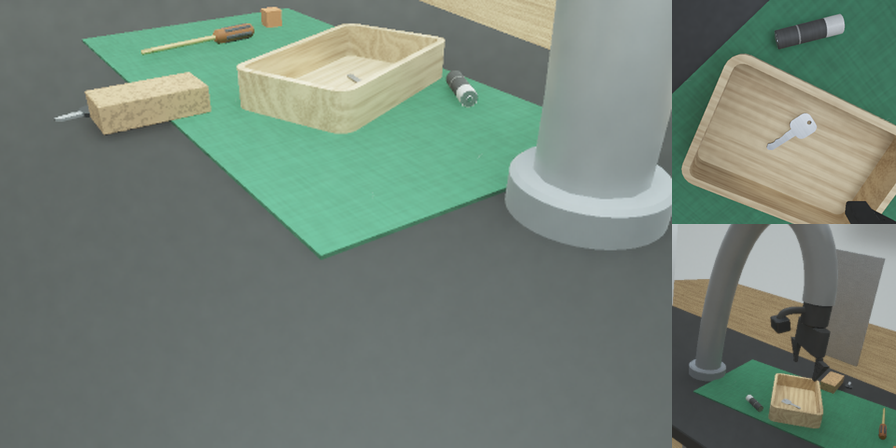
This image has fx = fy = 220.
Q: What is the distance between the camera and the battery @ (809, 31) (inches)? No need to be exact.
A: Depth: 7 in.
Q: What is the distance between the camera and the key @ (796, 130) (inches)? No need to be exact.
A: Depth: 8 in.
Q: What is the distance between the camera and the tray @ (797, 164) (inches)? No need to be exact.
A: Depth: 8 in.
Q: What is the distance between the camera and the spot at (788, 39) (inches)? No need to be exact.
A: Depth: 7 in.
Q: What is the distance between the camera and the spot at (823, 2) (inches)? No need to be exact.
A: Depth: 7 in.
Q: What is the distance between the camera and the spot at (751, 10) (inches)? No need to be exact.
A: Depth: 7 in.
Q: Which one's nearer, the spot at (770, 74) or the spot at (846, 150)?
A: The spot at (770, 74), by the look of it.
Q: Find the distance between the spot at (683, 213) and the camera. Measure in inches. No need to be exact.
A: It's 8 in away.
